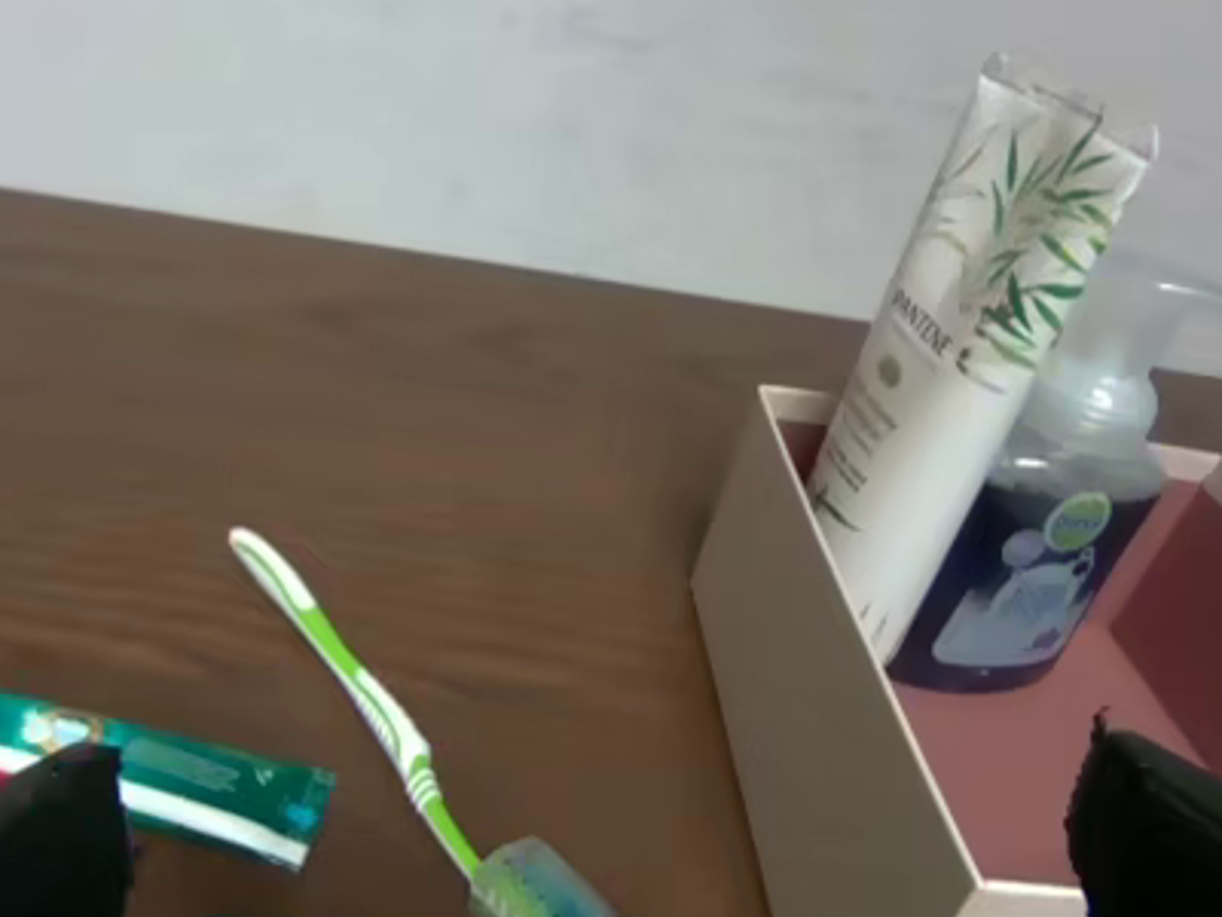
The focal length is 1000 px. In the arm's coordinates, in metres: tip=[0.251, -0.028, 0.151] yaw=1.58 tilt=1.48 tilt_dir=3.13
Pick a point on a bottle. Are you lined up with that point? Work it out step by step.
Bottle: at (1046, 163)
Where the gripper would land if lowered vertically: below the picture
Error right in the picture: about 0.115 m
Error up in the picture: about 0.189 m
Picture right, in the arm's axes = (cos(yaw), sin(yaw)) = (cos(1.58), sin(1.58)) = (-0.009, 1.000)
Picture up, in the arm's axes = (-sin(yaw), cos(yaw)) = (-1.000, -0.009)
Move = error right * picture right + error up * picture up = 0.115 * (-0.009, 1.000) + 0.189 * (-1.000, -0.009) = (-0.190, 0.113) m
New position = tip + move = (0.251, -0.028) + (-0.190, 0.113) = (0.061, 0.085) m
Distance to move = sqrt((-0.190)^2 + 0.113^2) = 0.221 m
Lined up (within 0.02 m)? 0.221 >= 0.02, so no
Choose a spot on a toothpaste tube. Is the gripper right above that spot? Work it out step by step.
Toothpaste tube: at (218, 793)
Where the gripper would land if lowered vertically: below the picture
Error right in the picture: about -0.060 m
Error up in the picture: about 0.109 m
Picture right, in the arm's axes = (cos(yaw), sin(yaw)) = (cos(1.58), sin(1.58)) = (-0.009, 1.000)
Picture up, in the arm's axes = (-sin(yaw), cos(yaw)) = (-1.000, -0.009)
Move = error right * picture right + error up * picture up = -0.060 * (-0.009, 1.000) + 0.109 * (-1.000, -0.009) = (-0.108, -0.061) m
New position = tip + move = (0.251, -0.028) + (-0.108, -0.061) = (0.143, -0.089) m
Distance to move = sqrt((-0.108)^2 + (-0.061)^2) = 0.124 m
Lined up (within 0.02 m)? 0.124 >= 0.02, so no
